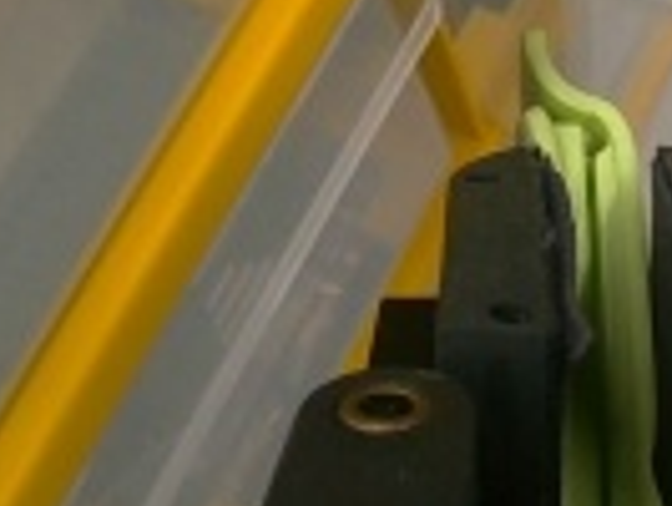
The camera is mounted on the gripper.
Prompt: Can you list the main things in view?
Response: Yellow bars, clear plastic, black parts, light green strips

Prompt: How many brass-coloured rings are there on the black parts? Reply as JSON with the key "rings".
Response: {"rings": 1}

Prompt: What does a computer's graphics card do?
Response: A graphics card produces the images that a computer shows on its screen.

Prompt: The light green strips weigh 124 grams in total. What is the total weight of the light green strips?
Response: The light green strips weigh 124 grams in total.

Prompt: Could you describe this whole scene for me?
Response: This is a blurry close-up with dark, black parts at the lower right and bendy light green strips beside them. A thick yellow bar slants across the left side, and clear plastic fills much of the background.

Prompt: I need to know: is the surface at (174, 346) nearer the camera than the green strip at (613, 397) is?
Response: no

